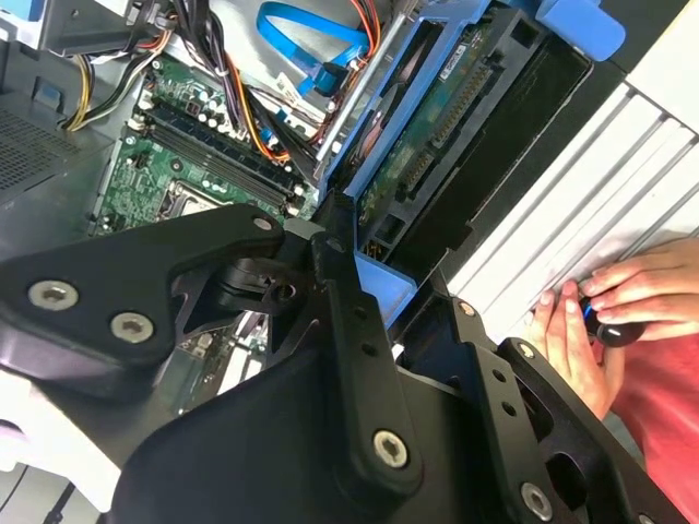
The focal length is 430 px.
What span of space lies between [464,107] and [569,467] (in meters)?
0.093

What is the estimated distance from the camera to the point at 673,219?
426mm

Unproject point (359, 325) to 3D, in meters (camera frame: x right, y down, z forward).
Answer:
(0.002, 0.014, 0.089)

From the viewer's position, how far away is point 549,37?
108 millimetres

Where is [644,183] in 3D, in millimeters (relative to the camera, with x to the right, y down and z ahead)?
(284, -72, 410)

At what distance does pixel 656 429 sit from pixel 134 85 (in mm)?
753

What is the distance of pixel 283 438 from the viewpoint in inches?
2.64

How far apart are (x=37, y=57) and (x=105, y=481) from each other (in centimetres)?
42.4

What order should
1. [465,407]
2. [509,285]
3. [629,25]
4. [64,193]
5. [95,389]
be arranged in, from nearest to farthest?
[95,389]
[465,407]
[629,25]
[64,193]
[509,285]

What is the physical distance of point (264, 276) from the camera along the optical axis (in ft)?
0.361

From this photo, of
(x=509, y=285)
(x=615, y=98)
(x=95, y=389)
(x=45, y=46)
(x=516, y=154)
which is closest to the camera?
(x=95, y=389)

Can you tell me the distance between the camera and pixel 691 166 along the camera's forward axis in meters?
0.400

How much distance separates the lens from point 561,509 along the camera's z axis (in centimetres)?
6.9

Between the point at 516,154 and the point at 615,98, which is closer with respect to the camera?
the point at 516,154

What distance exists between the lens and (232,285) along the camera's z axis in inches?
4.29

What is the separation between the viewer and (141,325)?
0.068m

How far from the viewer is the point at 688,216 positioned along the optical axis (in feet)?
1.391

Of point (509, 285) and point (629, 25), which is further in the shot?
point (509, 285)

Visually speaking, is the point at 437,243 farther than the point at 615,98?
No

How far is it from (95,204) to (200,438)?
1.425ft

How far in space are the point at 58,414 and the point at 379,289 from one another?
0.084m

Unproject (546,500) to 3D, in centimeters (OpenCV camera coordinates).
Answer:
(3.2, 3.9, 6.9)
